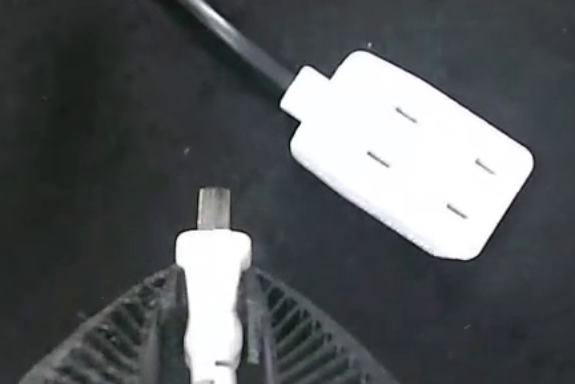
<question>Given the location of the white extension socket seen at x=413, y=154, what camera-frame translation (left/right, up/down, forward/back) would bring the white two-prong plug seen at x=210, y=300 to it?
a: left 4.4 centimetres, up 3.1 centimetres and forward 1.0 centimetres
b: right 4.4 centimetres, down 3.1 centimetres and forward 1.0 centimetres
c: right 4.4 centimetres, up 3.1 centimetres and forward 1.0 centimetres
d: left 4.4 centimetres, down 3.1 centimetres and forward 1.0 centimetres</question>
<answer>c</answer>
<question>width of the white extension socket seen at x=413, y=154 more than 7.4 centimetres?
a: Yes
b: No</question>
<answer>b</answer>
